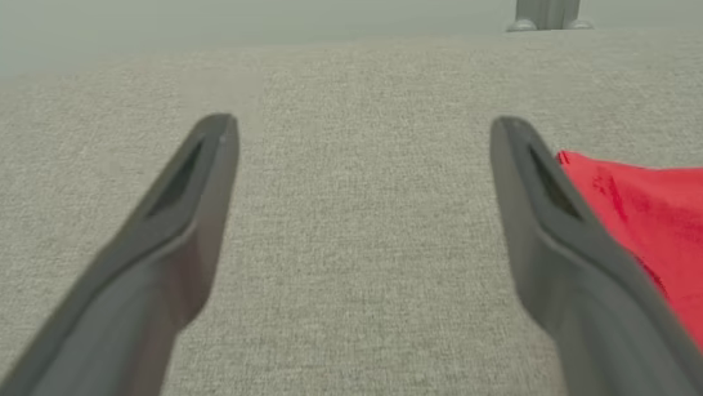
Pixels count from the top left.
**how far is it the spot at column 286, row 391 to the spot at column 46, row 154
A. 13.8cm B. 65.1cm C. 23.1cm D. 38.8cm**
C

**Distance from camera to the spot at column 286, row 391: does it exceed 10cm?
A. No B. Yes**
B

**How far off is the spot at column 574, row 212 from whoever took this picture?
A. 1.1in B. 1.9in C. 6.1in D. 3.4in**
D

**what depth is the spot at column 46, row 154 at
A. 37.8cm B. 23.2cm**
A

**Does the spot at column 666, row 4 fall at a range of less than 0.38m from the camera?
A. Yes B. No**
B

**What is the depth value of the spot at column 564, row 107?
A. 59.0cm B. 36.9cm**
B

